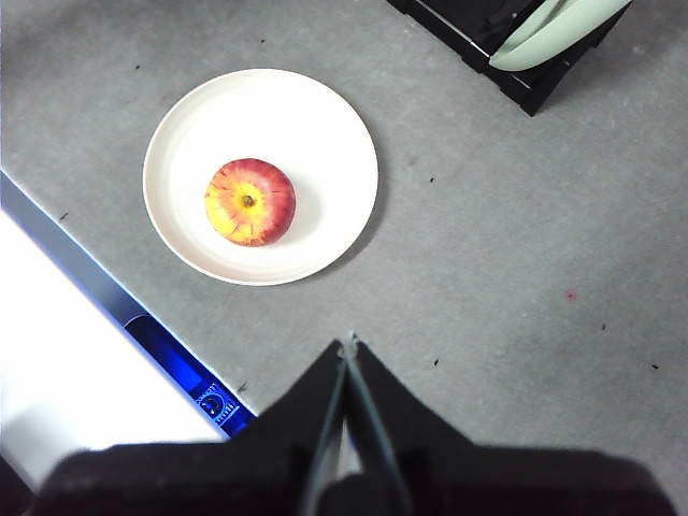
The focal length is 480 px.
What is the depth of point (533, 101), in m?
0.448
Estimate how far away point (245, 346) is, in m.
0.406
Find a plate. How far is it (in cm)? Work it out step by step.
Position in the image: (323, 162)
Edges: (143, 177), (377, 177)
Size in pixels = 377 - 143 = 234 px
Physical size: about 20.0 cm
Depth = focal length * physical size / size in pixels = 480 * 20.0 / 234 = 41.0 cm
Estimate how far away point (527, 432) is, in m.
0.395
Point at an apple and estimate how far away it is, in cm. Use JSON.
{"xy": [249, 201], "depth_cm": 37.4}
